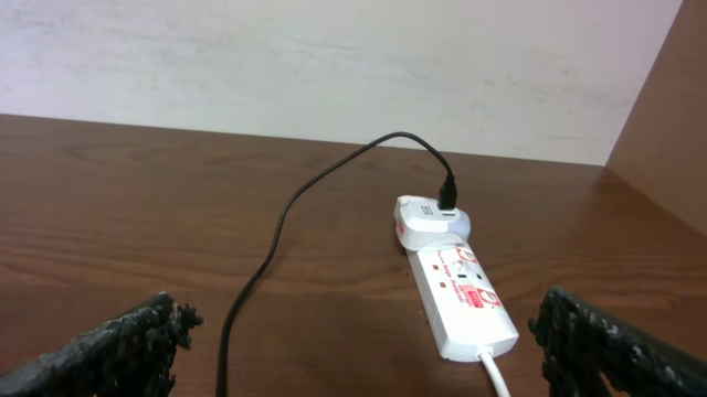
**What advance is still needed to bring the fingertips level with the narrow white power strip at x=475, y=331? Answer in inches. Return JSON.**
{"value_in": 5.4}

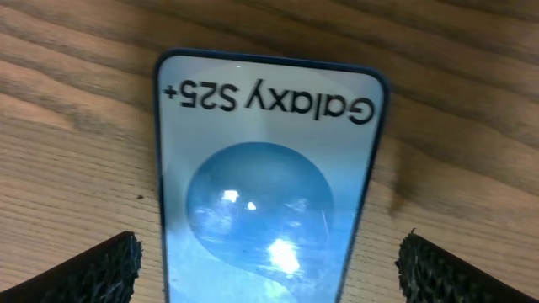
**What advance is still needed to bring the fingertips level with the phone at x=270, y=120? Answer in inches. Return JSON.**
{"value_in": 0.6}

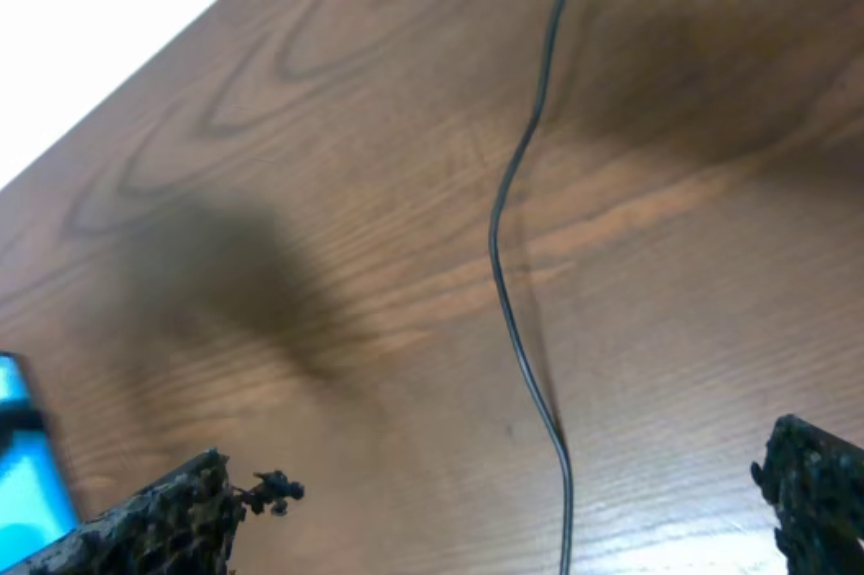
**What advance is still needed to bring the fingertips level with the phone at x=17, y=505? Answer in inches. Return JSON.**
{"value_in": 3.4}

